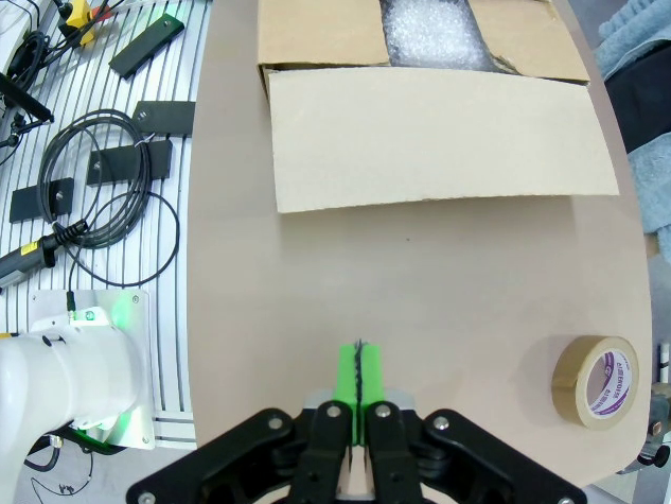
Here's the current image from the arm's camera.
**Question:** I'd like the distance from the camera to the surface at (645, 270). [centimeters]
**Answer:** About 40.5 centimeters

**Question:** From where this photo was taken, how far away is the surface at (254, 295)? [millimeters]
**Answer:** About 374 millimeters

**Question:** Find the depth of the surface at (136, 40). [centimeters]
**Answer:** About 56.1 centimeters

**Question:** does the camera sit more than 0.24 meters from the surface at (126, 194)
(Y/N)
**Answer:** Y

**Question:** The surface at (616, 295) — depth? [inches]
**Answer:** About 15.6 inches

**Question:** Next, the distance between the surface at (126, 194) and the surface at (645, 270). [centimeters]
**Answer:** About 77.4 centimeters

